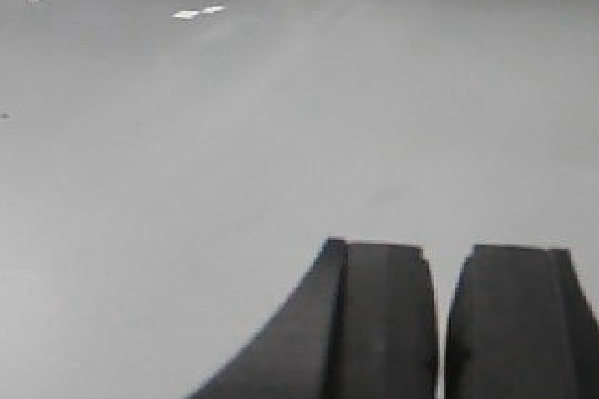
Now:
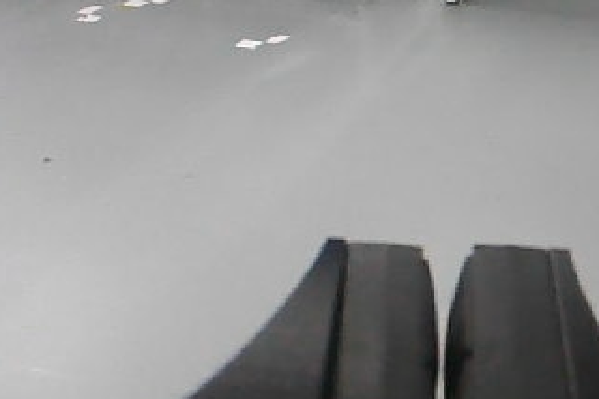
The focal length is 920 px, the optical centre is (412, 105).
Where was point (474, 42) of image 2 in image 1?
[394, 6]
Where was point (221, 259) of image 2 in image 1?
[172, 188]
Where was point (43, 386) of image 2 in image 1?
[21, 293]
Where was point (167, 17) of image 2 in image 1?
out of view
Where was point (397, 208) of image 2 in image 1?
[327, 142]
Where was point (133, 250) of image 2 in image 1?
[91, 185]
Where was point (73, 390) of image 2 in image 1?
[48, 294]
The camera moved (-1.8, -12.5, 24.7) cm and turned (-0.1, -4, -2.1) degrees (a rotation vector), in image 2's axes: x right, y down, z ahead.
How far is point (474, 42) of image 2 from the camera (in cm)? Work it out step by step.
Same point in image 1: (394, 6)
Lens distortion: small
With the camera's turn undone = (394, 6) rotated by (0.1, 4, 2.1) degrees = (462, 5)
Parallax in y = 5 - 42 = -37 px
Pixels from centre = 5 - 105 = -100 px
Depth = (focal length * move down - pixels from centre * move ahead) / parallax = (920 * (-12.5) - (-100) * 24.7) / (-37) = (-11500 - (-2470)) / (-37) = -9030 / (-37) = 244.1 cm
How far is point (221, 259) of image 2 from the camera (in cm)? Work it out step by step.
Same point in image 1: (172, 188)
Lens distortion: small
With the camera's turn undone = (172, 188) rotated by (0.1, 4, 2.1) degrees = (237, 178)
Parallax in y = 178 - 259 = -81 px
Pixels from centre = 178 - 105 = 73 px
Depth = (focal length * move down - pixels from centre * move ahead) / parallax = (920 * (-12.5) - 73 * 24.7) / (-81) = (-11500 - 1803.1) / (-81) = -13303.1 / (-81) = 164.2 cm
